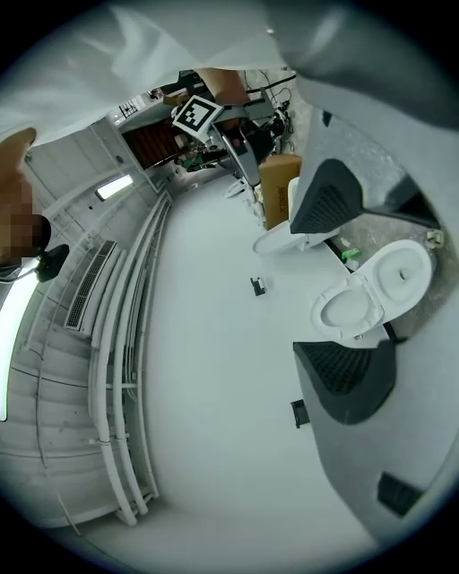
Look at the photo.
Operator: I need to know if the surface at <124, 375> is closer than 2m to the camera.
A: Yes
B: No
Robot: A
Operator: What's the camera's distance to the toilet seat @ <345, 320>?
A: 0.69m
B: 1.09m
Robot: A
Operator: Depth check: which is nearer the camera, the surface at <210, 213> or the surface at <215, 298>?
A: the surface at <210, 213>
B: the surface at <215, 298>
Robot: B
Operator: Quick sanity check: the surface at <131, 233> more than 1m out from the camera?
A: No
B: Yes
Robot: B
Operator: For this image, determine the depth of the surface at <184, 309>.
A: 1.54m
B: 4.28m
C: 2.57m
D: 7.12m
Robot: A
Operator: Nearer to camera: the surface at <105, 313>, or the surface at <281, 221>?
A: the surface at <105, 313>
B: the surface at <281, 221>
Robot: A
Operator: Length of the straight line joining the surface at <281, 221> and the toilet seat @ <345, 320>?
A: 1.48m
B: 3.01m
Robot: A
